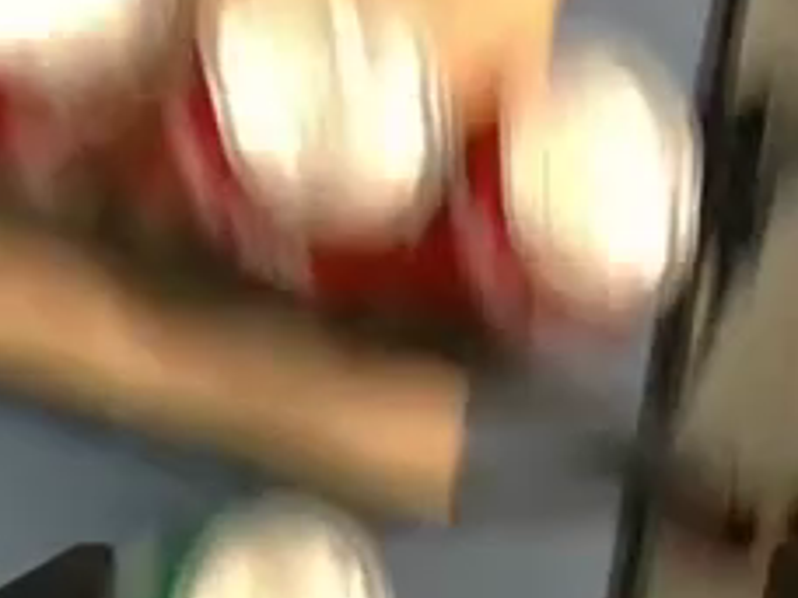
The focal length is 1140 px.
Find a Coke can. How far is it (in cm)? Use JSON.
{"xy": [309, 110], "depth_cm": 22.6}
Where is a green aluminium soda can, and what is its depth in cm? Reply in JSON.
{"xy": [253, 592], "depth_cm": 25.6}
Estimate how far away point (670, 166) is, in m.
0.260
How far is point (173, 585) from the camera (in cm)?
25.7
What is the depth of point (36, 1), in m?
0.207
